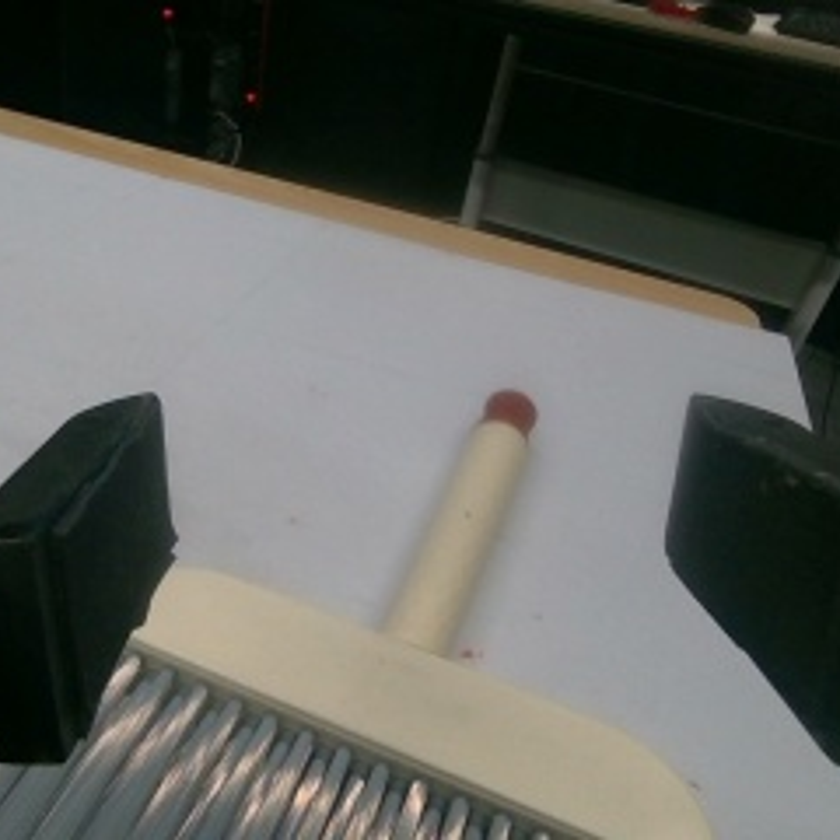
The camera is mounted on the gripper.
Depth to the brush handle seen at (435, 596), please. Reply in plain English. From the lens, the brush handle seen at (435, 596) is about 244 millimetres away.
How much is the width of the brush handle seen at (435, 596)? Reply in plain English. The brush handle seen at (435, 596) is roughly 22 millimetres across.
